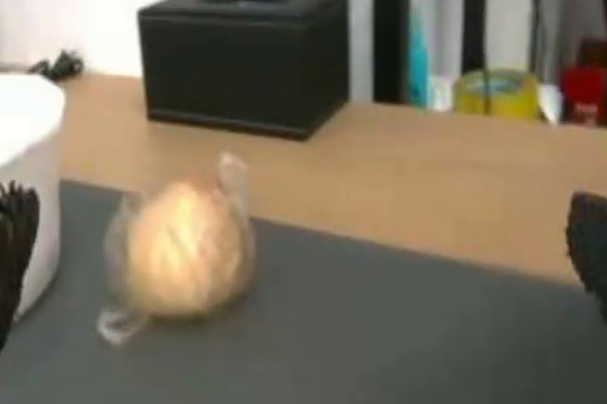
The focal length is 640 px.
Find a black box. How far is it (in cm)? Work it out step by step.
Location: (238, 58)
Opposite edges: (142, 63), (348, 63)
Size in pixels = 348 - 142 = 206 px
True size ≈ 22.4 cm
Depth = focal length * true size / size in pixels = 640 * 22.4 / 206 = 69.6 cm
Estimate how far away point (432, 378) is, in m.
0.357
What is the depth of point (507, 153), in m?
0.576
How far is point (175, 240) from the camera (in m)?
0.392
